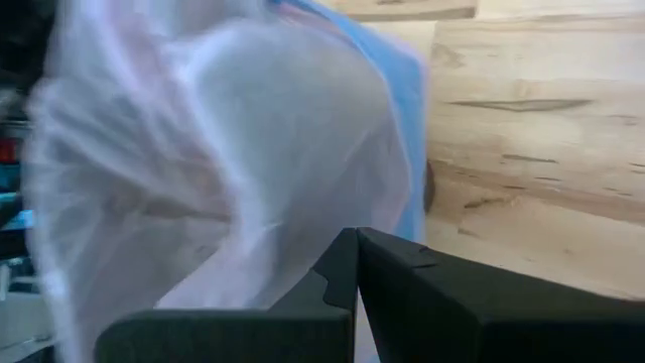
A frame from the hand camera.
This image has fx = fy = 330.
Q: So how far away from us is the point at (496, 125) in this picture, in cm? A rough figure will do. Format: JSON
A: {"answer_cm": 26}
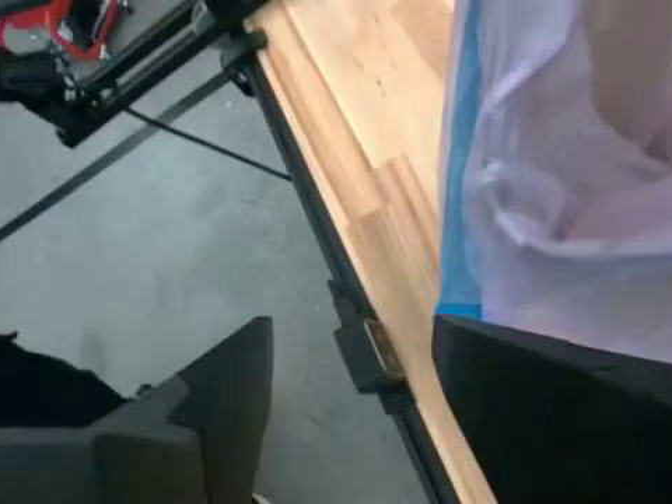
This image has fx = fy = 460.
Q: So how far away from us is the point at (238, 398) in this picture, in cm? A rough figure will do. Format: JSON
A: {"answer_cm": 8}
